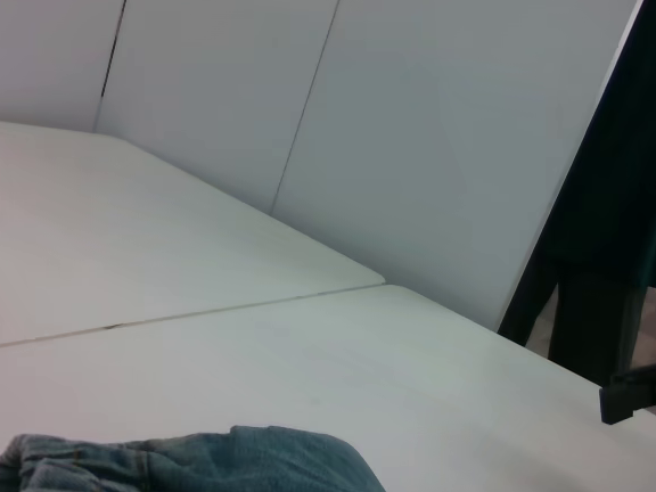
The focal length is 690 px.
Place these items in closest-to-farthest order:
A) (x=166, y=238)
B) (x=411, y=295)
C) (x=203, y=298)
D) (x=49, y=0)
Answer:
(x=203, y=298) → (x=166, y=238) → (x=411, y=295) → (x=49, y=0)

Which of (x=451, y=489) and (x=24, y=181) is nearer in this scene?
(x=451, y=489)

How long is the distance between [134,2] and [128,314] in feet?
2.421

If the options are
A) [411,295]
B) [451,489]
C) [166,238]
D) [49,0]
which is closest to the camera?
[451,489]

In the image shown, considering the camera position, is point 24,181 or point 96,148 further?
point 96,148

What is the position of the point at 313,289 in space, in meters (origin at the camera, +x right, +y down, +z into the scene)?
(-0.016, 0.049, 0.769)

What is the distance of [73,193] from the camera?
0.815 metres

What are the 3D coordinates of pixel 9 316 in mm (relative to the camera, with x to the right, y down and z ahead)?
(-225, 50, 491)

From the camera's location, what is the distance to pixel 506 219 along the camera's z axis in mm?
877

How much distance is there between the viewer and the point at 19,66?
1.009 metres

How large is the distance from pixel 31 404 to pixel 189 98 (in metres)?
0.760

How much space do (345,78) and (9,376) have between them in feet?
2.179

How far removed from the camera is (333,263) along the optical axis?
89.7 centimetres

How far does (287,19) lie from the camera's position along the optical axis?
1.002 metres

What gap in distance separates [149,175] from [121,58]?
256mm

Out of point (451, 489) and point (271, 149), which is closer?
point (451, 489)

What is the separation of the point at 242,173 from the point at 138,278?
1.463ft

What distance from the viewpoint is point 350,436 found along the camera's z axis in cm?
48.8

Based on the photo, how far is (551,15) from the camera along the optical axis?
83.8 cm

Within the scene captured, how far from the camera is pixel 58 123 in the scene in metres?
1.099

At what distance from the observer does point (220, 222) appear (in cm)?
90.6

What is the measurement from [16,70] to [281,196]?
1.382ft

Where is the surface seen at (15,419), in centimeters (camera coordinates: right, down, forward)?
(-17.3, 9.6, 38.5)
